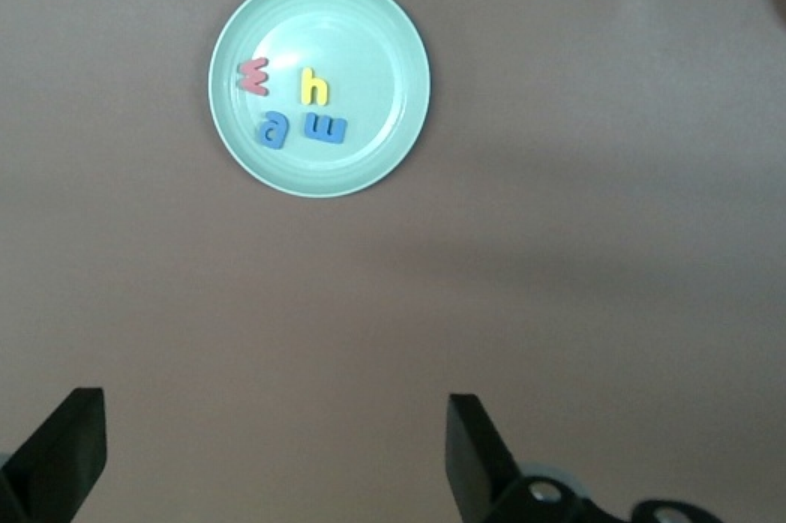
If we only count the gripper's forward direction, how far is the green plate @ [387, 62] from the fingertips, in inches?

15.1 in.

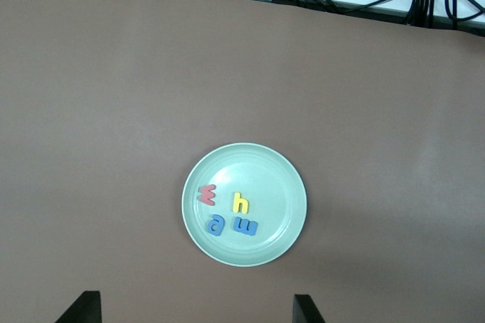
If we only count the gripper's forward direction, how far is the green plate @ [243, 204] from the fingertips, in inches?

14.8 in.

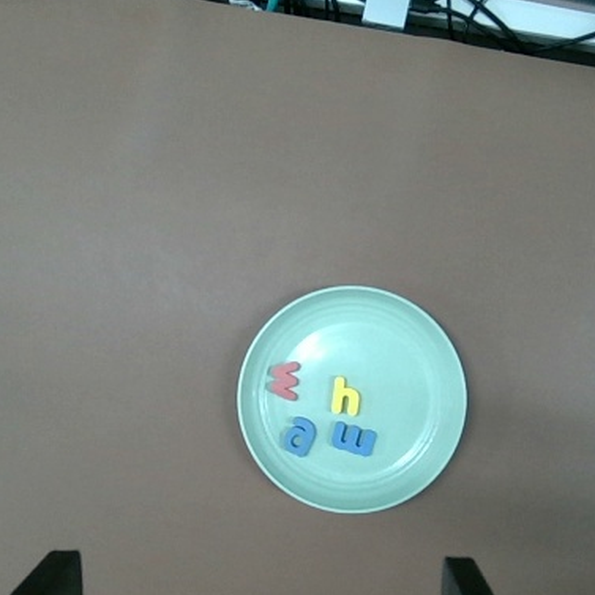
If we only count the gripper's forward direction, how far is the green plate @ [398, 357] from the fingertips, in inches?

15.3 in.

